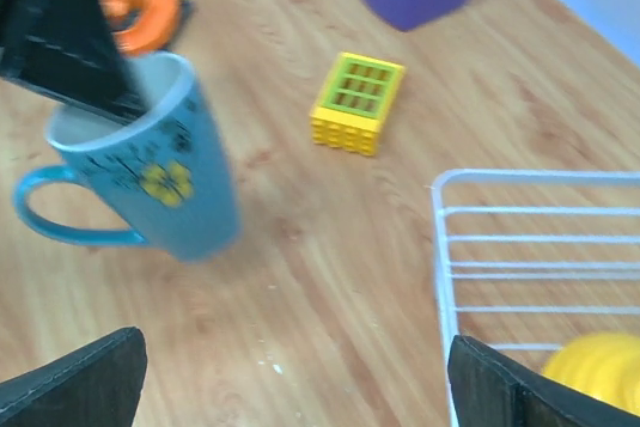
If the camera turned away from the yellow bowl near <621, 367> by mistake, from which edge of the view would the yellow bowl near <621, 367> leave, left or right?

right

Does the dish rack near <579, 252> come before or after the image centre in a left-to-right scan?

after

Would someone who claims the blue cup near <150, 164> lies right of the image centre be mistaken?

yes

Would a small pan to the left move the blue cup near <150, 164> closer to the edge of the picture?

no

